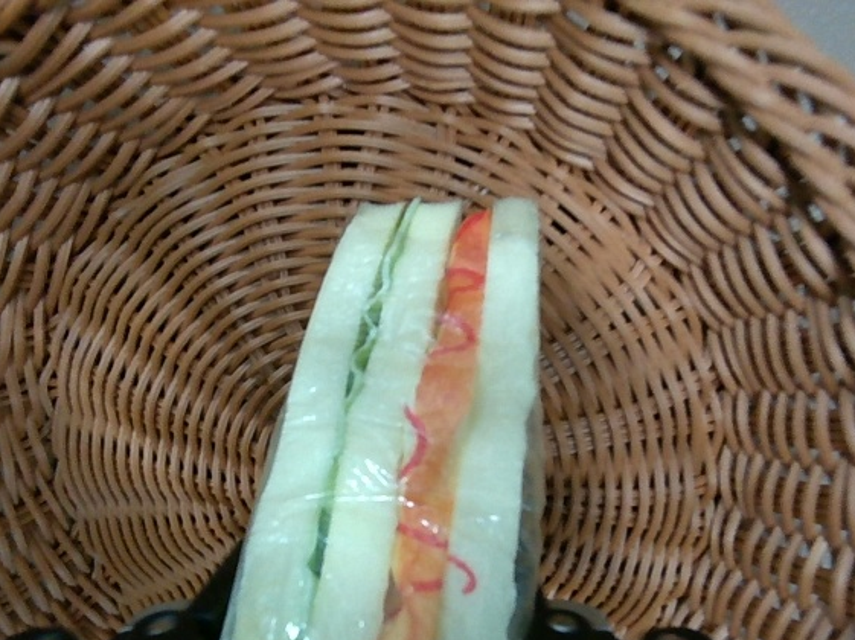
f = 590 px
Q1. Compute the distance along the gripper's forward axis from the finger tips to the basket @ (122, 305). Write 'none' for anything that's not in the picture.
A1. 1.3 in.

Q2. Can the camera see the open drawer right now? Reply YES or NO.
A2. NO.

